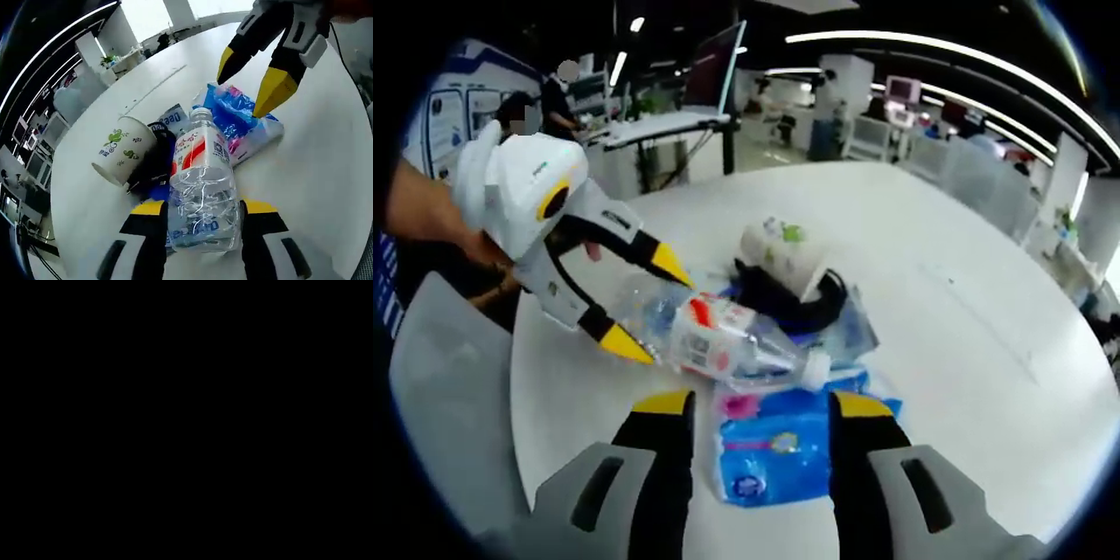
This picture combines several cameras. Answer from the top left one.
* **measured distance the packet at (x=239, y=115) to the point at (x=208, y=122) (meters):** 0.04
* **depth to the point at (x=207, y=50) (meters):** 0.54
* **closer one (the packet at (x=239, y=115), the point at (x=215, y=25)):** packet at (x=239, y=115)
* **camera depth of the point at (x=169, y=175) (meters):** 0.16
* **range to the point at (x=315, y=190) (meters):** 0.10
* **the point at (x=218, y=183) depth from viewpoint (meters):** 0.10
